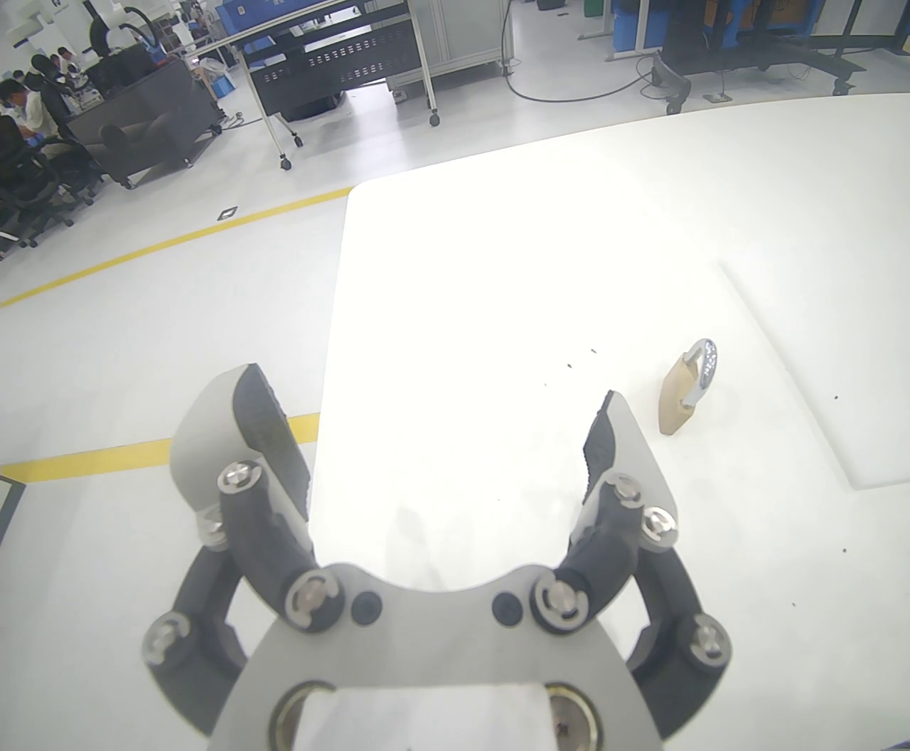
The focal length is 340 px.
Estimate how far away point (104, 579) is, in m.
1.033
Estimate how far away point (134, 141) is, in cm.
290.3
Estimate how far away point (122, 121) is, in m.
2.797
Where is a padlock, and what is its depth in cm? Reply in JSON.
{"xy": [683, 395], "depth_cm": 19.8}
